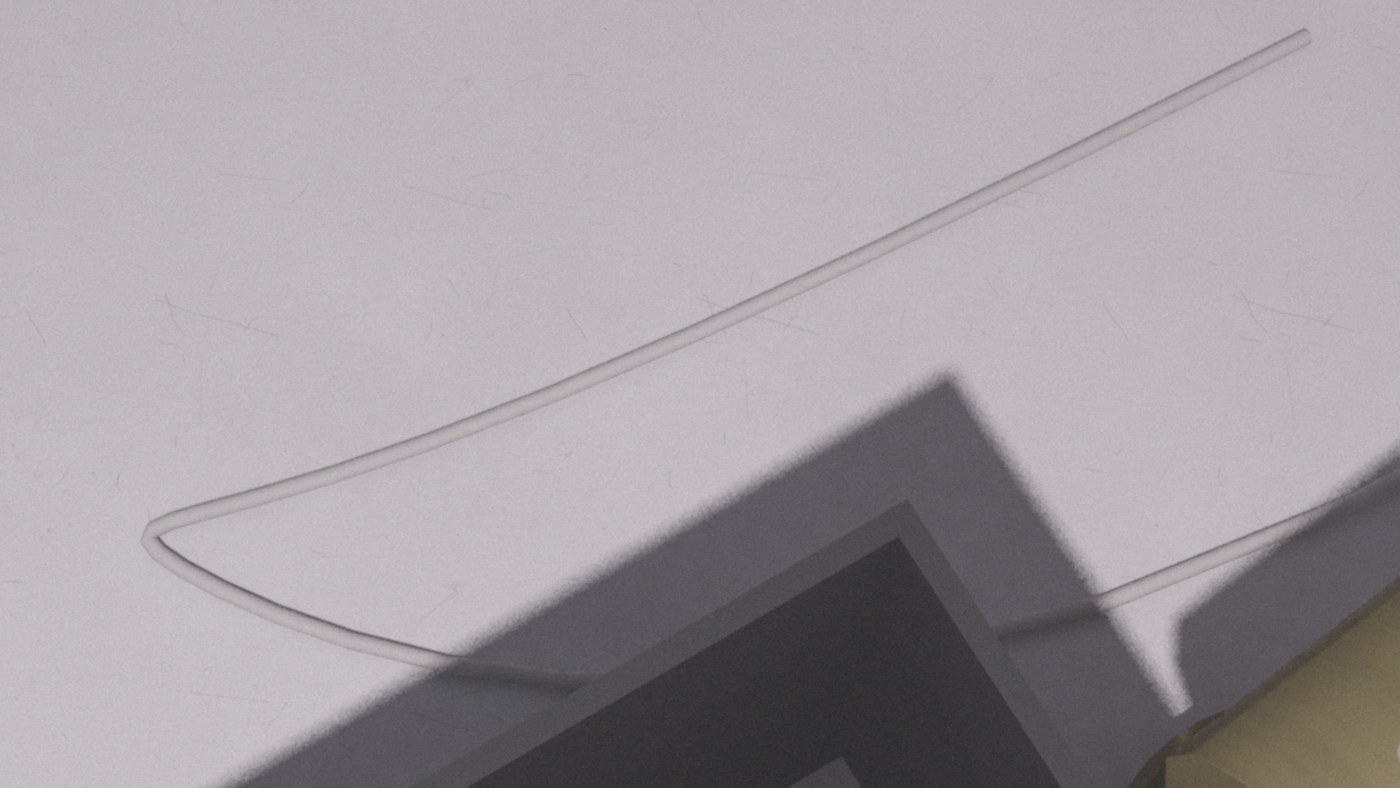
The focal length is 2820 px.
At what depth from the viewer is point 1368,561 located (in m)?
0.82

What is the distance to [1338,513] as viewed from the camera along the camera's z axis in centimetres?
81.6

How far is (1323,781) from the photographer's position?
0.57m

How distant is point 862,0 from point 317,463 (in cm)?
22.2

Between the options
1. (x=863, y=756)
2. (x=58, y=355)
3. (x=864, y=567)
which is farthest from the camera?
(x=58, y=355)

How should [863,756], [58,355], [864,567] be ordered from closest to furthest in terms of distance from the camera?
[864,567] → [863,756] → [58,355]

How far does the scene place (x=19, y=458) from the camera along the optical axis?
824 mm

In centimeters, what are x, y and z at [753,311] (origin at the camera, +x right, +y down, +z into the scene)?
(1.6, -2.4, 83.6)

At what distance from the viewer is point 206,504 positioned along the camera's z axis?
0.81 metres

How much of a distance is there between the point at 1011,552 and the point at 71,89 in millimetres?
319

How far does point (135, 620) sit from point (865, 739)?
0.22 meters

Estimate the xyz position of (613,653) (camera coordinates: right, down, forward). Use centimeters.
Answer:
(-2.5, 7.4, 80.5)

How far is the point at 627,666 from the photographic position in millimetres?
579

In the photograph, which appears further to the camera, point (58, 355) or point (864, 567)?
point (58, 355)

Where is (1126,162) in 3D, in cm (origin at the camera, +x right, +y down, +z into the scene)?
(13.0, -7.0, 85.8)

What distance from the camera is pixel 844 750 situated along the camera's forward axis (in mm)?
784

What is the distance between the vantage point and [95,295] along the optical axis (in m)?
0.84

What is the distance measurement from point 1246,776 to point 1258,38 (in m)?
0.36

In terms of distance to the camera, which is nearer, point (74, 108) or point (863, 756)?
point (863, 756)

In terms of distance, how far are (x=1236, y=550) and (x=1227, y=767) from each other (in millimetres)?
239

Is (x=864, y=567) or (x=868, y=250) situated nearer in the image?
(x=864, y=567)

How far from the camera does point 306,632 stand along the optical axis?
0.80 m

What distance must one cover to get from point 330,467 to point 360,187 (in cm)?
9.1
